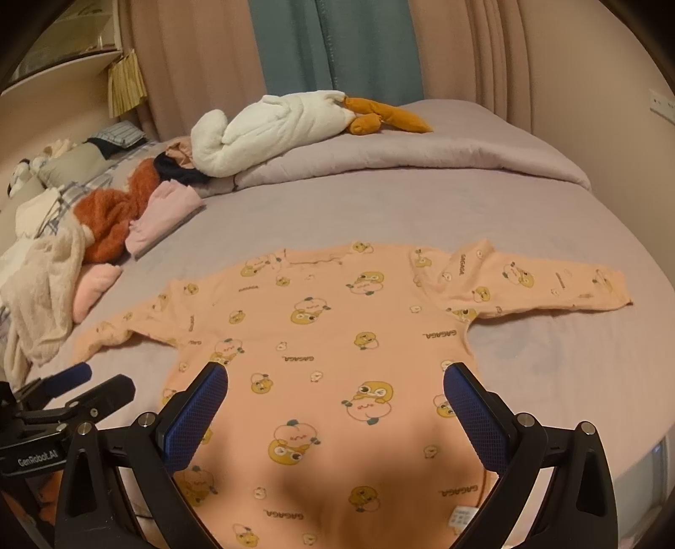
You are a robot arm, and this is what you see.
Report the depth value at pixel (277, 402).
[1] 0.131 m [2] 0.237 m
[2] 0.237 m
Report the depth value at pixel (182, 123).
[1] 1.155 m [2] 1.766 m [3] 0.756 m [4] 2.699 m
[1] 1.155 m
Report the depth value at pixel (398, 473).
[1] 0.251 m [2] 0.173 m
[2] 0.173 m
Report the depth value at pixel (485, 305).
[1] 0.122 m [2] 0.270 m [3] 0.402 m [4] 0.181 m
[2] 0.270 m
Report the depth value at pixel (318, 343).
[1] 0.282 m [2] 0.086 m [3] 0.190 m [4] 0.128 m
[1] 0.282 m
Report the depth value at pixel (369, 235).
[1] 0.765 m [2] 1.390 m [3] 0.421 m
[3] 0.421 m
